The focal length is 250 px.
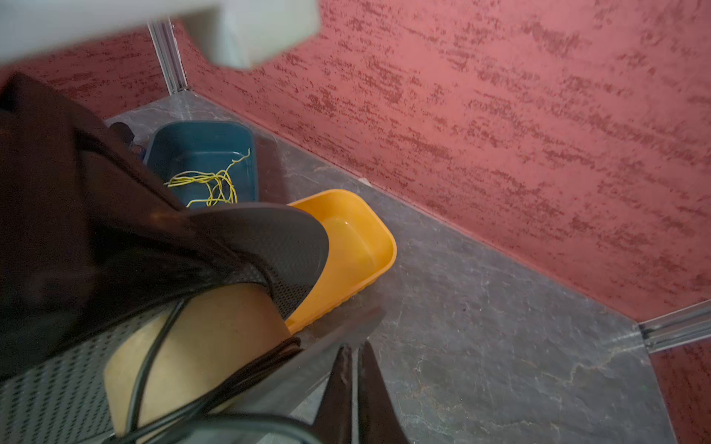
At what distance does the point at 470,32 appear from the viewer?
0.345 meters

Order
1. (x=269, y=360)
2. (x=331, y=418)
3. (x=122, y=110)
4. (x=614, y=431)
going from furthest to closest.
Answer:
(x=122, y=110) → (x=614, y=431) → (x=269, y=360) → (x=331, y=418)

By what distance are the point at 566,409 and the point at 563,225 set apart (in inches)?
10.55

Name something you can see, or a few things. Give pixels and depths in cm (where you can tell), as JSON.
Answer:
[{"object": "black cable", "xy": [261, 361]}, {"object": "single strand", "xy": [222, 178]}, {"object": "core", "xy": [215, 337], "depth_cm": 11.8}]

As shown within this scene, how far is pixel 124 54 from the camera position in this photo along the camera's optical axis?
558mm

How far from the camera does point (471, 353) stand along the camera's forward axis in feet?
1.226

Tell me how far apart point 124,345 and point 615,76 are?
519mm

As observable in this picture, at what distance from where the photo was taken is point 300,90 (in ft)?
1.734

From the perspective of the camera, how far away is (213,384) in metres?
0.108

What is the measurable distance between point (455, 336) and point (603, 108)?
14.13 inches

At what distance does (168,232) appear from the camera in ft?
0.256

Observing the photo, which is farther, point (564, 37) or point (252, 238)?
point (564, 37)

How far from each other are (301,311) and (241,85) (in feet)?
1.698

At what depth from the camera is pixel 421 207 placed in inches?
22.41

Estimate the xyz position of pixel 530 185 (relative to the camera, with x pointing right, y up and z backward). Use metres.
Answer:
(0.309, 0.049, -0.431)

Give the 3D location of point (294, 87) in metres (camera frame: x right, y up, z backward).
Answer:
(-0.120, 0.254, -0.531)

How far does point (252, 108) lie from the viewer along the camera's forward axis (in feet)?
2.051
